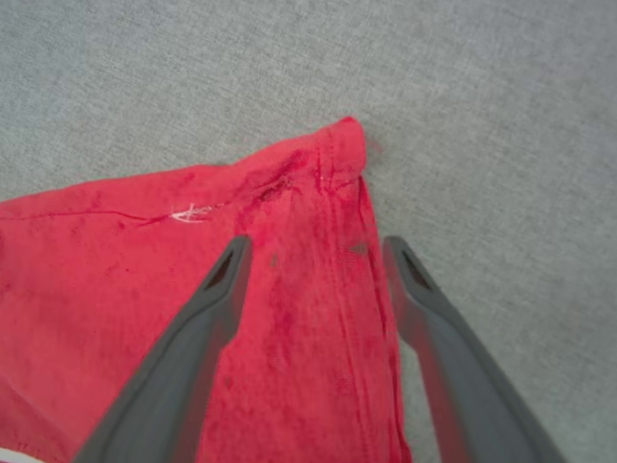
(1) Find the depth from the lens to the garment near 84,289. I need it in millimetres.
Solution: 158
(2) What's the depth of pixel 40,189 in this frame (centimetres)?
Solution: 16.5
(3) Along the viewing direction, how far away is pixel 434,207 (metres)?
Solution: 0.147
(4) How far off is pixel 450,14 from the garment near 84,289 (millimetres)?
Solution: 216
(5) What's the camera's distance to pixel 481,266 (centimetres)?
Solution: 14.7
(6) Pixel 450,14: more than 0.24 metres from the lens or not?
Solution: no
